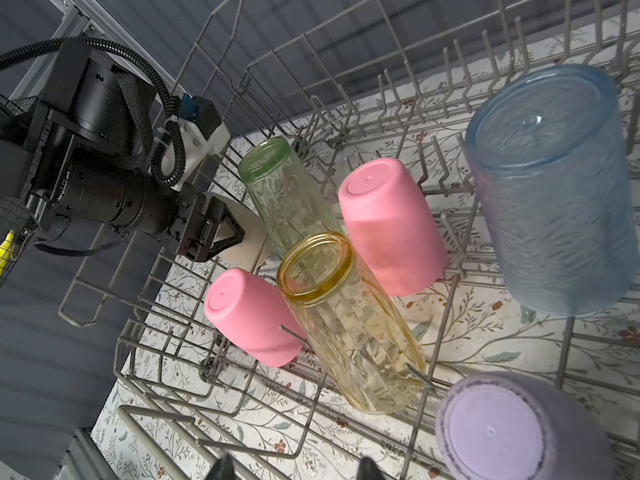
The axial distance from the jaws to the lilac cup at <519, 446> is 43 millimeters.
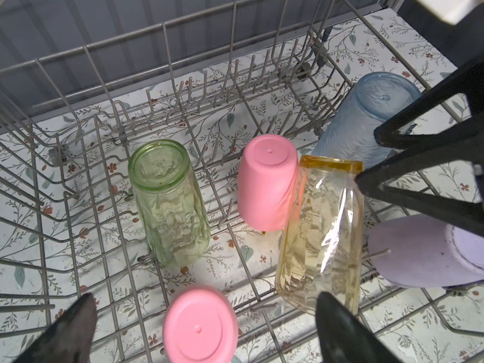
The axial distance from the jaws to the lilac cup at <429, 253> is 120 millimeters.
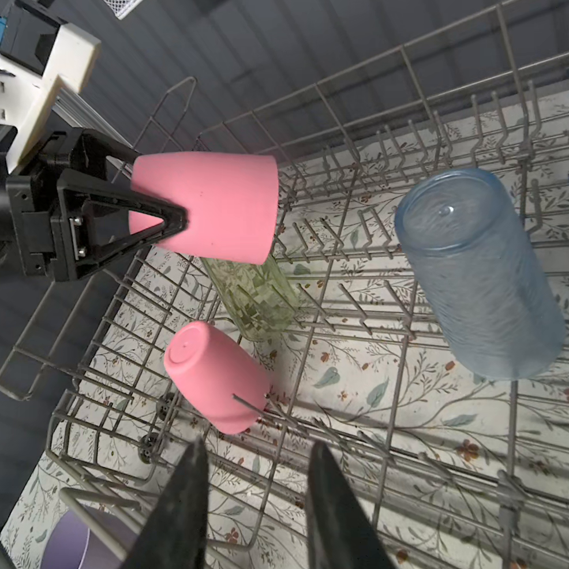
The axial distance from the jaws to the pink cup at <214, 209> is 190 millimeters.
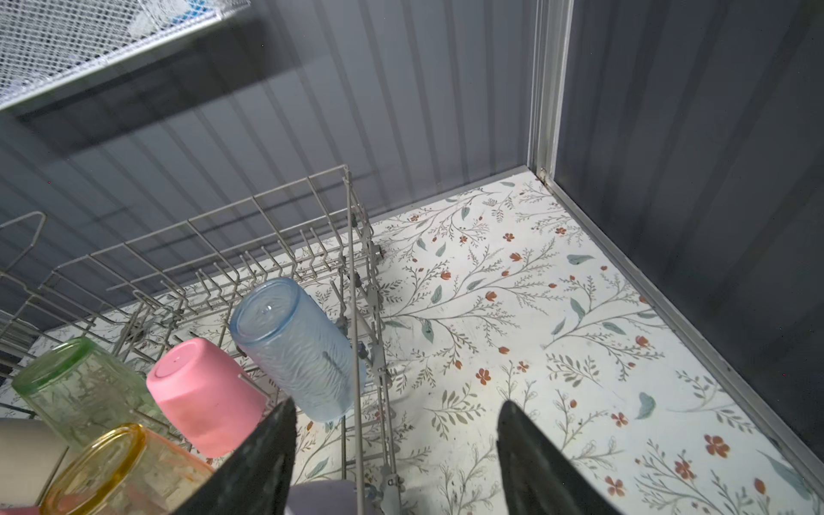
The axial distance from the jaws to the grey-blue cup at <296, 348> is 122 millimeters.
